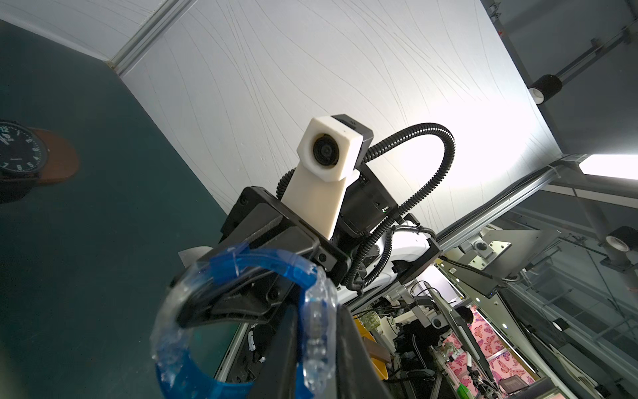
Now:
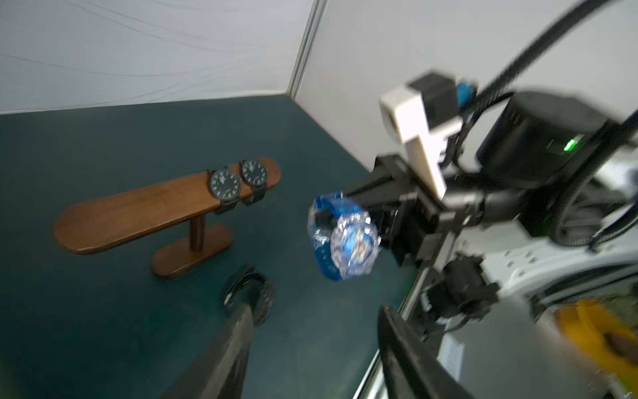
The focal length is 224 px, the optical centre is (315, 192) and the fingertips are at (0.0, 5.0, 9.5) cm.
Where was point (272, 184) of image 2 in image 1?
[55, 178]
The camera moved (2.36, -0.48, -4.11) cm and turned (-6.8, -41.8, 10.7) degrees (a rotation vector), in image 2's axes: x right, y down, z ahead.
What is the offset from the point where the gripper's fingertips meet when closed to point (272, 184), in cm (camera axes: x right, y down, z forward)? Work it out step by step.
Same point in image 1: (55, 178)
Lens distortion: small
Without the rotation = (55, 178) rotated by (6.8, 41.8, -10.7) degrees = (284, 179)
Shift in x = 284 - 272 = 12 px
Pixels from centre = 284 - 315 = -31 px
Depth = (focal length * move right - pixels from centre * move ahead) / shift = (224 * 2.36 - (-31) * (-4.11)) / 12 = (528.64 - 127.41) / 12 = 401.23 / 12 = 33.4 cm
Right of the camera = (x - centre x) * depth / focal length = (272 - 315) * 33.4 / 224 = -6.4 cm
Down from the camera = (y - centre y) * depth / focal length = (184 - 192) * 33.4 / 224 = -1.2 cm
From the fingertips = (right, down, depth) - fingertips = (-6.4, -1.2, 33.4) - (0.0, 5.0, 9.5) = (-6.4, -6.2, 23.9) cm
If I closed now, would that point be between the fingertips? no
